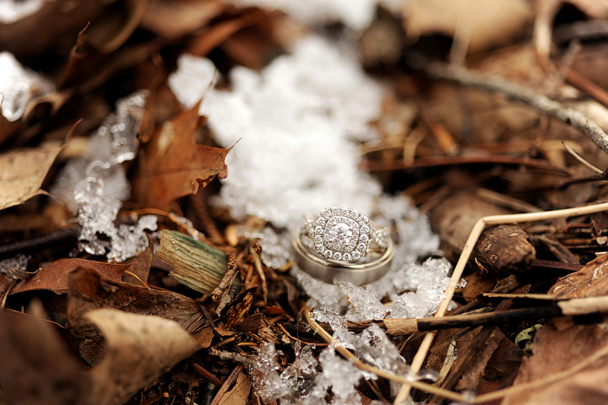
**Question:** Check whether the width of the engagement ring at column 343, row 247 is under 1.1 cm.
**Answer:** Nope.

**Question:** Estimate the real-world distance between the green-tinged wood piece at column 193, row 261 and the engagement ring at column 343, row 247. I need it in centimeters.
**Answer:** 3

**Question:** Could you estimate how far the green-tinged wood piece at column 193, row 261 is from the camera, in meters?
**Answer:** 0.09

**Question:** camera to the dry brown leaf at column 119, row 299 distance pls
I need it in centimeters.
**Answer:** 8

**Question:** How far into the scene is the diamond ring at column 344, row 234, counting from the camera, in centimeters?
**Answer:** 9

